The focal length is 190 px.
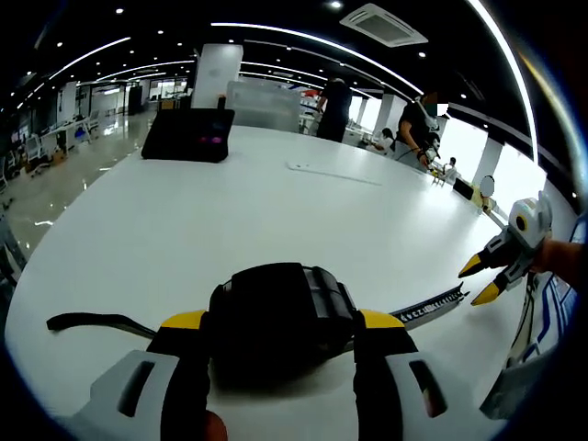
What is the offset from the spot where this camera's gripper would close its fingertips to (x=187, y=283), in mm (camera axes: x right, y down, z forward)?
(-100, -1, 45)

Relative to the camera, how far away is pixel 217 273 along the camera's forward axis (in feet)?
0.593

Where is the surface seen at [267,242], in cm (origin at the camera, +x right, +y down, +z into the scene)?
(-2.6, 2.3, 23.6)

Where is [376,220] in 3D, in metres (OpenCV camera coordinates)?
(0.167, -0.004, 0.347)

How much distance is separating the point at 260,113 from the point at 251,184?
0.834 m

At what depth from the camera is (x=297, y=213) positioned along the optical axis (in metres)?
0.306

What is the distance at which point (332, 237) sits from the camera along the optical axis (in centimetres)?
27.3

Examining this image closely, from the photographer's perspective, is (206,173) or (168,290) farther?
(206,173)

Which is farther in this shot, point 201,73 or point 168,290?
point 201,73

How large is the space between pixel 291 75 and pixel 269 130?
20.360ft

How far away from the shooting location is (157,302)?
5.25 inches

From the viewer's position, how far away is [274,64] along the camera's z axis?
473.4cm

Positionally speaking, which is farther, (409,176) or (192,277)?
(409,176)

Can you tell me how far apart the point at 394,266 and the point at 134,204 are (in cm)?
40.6

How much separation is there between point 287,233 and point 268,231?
0.024 m

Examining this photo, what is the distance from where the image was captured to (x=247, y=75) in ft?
16.941

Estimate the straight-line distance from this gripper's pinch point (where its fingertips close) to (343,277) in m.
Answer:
0.113

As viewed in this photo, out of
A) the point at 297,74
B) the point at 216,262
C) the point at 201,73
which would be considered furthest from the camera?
the point at 297,74

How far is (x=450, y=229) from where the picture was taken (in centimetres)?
43.2

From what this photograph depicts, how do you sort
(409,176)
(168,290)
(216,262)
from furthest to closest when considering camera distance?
1. (409,176)
2. (216,262)
3. (168,290)

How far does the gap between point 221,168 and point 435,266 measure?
0.469m

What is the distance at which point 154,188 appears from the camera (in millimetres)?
278

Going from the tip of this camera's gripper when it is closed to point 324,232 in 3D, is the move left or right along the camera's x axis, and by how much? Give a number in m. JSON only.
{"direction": "right", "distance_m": 0.048}

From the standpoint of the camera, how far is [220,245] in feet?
0.700

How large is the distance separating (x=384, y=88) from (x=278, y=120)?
592.2 centimetres

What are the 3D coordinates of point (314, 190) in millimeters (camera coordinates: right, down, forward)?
(53, -67, 394)

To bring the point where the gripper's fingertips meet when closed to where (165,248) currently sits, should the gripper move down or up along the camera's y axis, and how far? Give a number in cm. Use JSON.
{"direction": "up", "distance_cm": 3.0}
